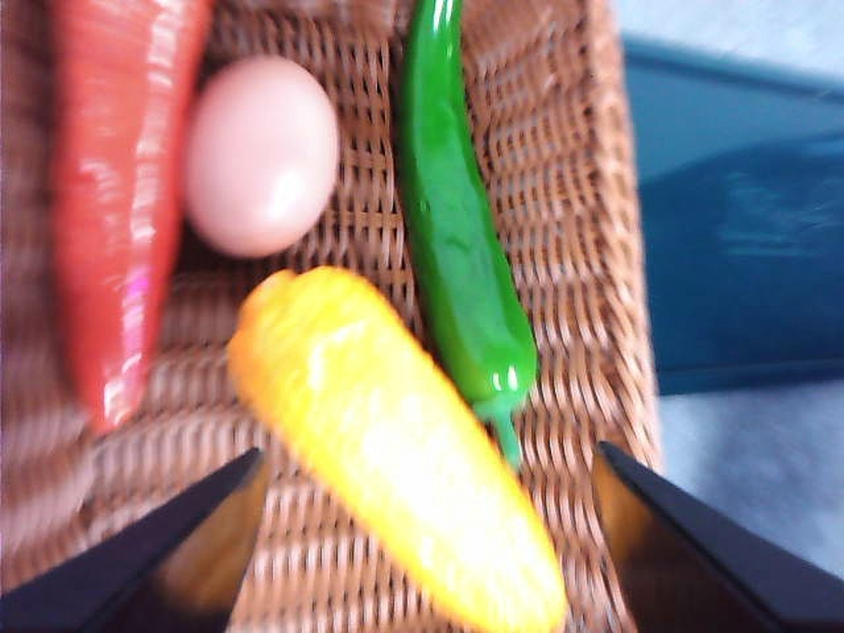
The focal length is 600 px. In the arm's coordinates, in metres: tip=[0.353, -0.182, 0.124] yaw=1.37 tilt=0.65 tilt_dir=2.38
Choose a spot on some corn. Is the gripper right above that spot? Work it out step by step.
Corn: pixel (396, 443)
Going straight down, the gripper lands at: (379, 453)
Offset right in the image ≈ 0.005 m
Offset up in the image ≈ 0.003 m
Image right, in the arm's axes = (cos(yaw), sin(yaw)) = (cos(1.37), sin(1.37)) = (0.199, 0.980)
Image up, in the arm's axes = (-sin(yaw), cos(yaw)) = (-0.980, 0.199)
Move = offset right · image right + offset up · image up = 0.005 · (0.199, 0.980) + 0.003 · (-0.980, 0.199) = (-0.002, 0.005) m
New position = tip + move = (0.353, -0.182) + (-0.002, 0.005) = (0.351, -0.177) m
Length of the move = √((-0.002)² + 0.005²) = 0.005 m
Lined up (within 0.02 m)? 0.005 < 0.02, so yes
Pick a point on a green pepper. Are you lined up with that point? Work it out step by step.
Green pepper: pixel (463, 252)
Going straight down, the gripper lands at: (379, 453)
Offset right in the image ≈ 0.031 m
Offset up in the image ≈ 0.062 m
Image right, in the arm's axes = (cos(yaw), sin(yaw)) = (cos(1.37), sin(1.37)) = (0.199, 0.980)
Image up, in the arm's axes = (-sin(yaw), cos(yaw)) = (-0.980, 0.199)
Move = offset right · image right + offset up · image up = 0.031 · (0.199, 0.980) + 0.062 · (-0.980, 0.199) = (-0.055, 0.043) m
New position = tip + move = (0.353, -0.182) + (-0.055, 0.043) = (0.298, -0.139) m
Length of the move = √((-0.055)² + 0.043²) = 0.070 m
Lined up (within 0.02 m)? 0.070 ≥ 0.02, so no
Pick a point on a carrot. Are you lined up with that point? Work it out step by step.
Carrot: pixel (119, 199)
Going straight down, the gripper lands at: (379, 453)
Offset right in the image ≈ -0.067 m
Offset up in the image ≈ 0.065 m
Image right, in the arm's axes = (cos(yaw), sin(yaw)) = (cos(1.37), sin(1.37)) = (0.199, 0.980)
Image up, in the arm's axes = (-sin(yaw), cos(yaw)) = (-0.980, 0.199)
Move = offset right · image right + offset up · image up = -0.067 · (0.199, 0.980) + 0.065 · (-0.980, 0.199) = (-0.077, -0.053) m
New position = tip + move = (0.353, -0.182) + (-0.077, -0.053) = (0.276, -0.235) m
Length of the move = √((-0.077)² + (-0.053)²) = 0.093 m
Lined up (within 0.02 m)? 0.093 ≥ 0.02, so no
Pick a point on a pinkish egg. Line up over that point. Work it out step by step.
Pinkish egg: pixel (260, 153)
Going straight down, the gripper lands at: (379, 453)
Offset right in the image ≈ -0.034 m
Offset up in the image ≈ 0.080 m
Image right, in the arm's axes = (cos(yaw), sin(yaw)) = (cos(1.37), sin(1.37)) = (0.199, 0.980)
Image up, in the arm's axes = (-sin(yaw), cos(yaw)) = (-0.980, 0.199)
Move = offset right · image right + offset up · image up = -0.034 · (0.199, 0.980) + 0.080 · (-0.980, 0.199) = (-0.085, -0.017) m
New position = tip + move = (0.353, -0.182) + (-0.085, -0.017) = (0.268, -0.199) m
Length of the move = √((-0.085)² + (-0.017)²) = 0.087 m
Lined up before moving (within 0.02 m)? 0.087 ≥ 0.02, so no
